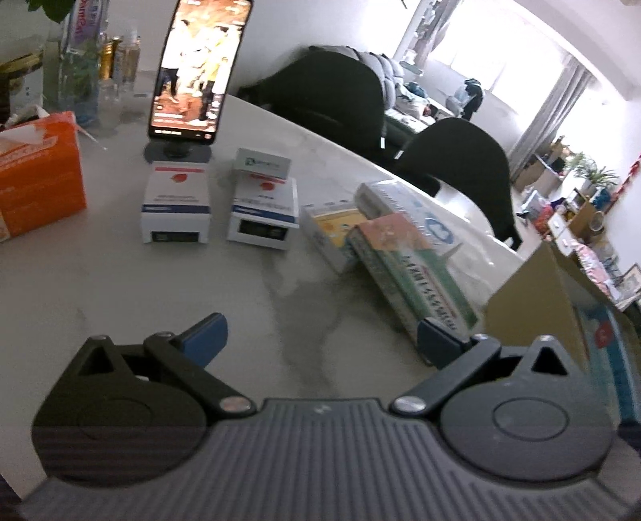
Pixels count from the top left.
What's the distance between the spot located at (176, 152) and the green-and-orange box located at (405, 269)? Report lengths in centimetres. Round it. Spell it out. Twenty-seven centimetres.
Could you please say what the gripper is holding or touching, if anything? The gripper does not appear to be holding anything.
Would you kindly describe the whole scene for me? A pale, marbled table holds several small boxes, an orange package and an upright phone with its screen on. Black chairs stand on the far side of the table, and behind them is a bright room with a window, grey curtains and a cluttered area with plants. The dark gripper fills the bottom of the view.
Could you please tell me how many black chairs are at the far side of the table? Two chairs
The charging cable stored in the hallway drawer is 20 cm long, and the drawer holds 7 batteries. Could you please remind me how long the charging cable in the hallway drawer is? 20 cm
